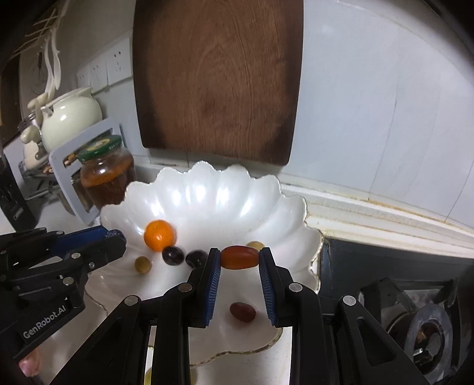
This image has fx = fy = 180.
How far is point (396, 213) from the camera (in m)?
0.243
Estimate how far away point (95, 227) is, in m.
0.120
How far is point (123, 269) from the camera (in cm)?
19.1
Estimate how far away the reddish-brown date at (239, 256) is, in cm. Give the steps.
True size: about 1.7 cm
Edge pixels: (239, 245), (239, 269)
Size in the image = 269 - 245 = 24 px
Depth = focal length * true size / size in the image = 180 * 1.7 / 24 = 12.8 cm
